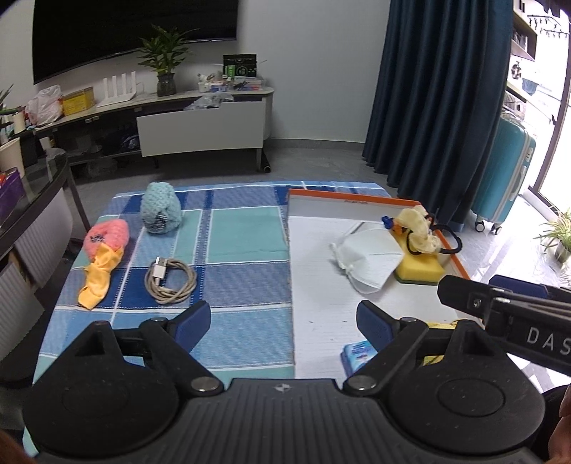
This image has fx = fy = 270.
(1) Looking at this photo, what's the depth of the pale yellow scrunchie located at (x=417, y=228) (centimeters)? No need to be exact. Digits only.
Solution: 32
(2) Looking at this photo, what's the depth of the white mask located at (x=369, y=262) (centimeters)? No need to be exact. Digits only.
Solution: 31
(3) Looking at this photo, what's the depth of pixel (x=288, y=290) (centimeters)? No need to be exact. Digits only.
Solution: 33
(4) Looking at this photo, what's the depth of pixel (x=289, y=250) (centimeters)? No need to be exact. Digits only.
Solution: 38
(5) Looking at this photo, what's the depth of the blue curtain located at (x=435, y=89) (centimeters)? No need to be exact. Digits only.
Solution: 95
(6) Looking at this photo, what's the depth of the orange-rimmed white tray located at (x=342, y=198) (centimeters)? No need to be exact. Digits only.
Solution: 42
